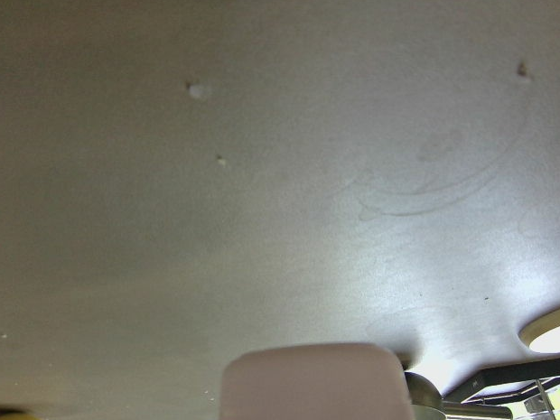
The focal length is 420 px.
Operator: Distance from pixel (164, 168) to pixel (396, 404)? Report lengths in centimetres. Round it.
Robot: ~10 cm
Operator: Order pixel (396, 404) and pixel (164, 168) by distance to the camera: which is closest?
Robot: pixel (396, 404)
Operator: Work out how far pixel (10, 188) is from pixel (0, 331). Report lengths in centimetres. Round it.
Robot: ~14 cm
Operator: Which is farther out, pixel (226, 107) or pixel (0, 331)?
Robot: pixel (0, 331)
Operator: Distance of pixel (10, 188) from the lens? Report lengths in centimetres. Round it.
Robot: ~14 cm
